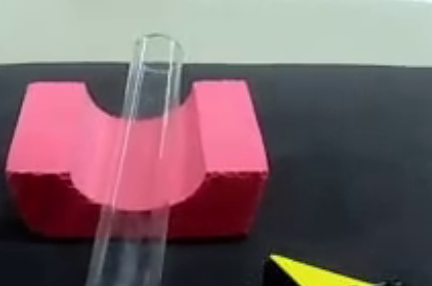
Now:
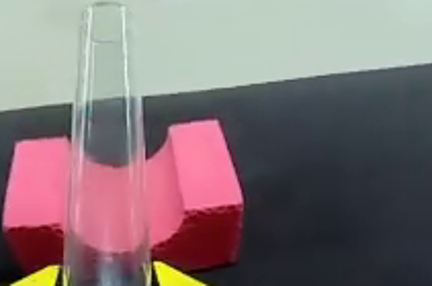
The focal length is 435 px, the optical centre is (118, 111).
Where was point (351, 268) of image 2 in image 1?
[368, 253]
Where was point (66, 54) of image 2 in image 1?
[86, 38]
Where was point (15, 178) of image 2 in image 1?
[24, 122]
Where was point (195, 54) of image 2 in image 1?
[215, 52]
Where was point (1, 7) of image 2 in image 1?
out of view
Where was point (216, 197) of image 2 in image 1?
[239, 161]
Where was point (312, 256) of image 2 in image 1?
[329, 236]
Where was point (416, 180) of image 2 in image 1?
out of view
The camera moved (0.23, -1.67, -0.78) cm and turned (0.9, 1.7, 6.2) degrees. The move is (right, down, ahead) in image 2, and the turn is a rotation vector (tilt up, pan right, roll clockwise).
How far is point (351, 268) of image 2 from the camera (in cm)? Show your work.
In image 1: (368, 253)
Lens distortion: too large to triangulate
Depth by eye ~ 14.3 cm
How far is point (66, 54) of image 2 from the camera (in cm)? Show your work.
In image 1: (86, 38)
Lens distortion: small
With the camera's turn undone = (86, 38) rotated by (-0.9, -1.7, -6.2) degrees = (66, 49)
Parallax in y = 49 - 54 = -5 px, too small to triangulate
Depth by eye ~ 185.2 cm
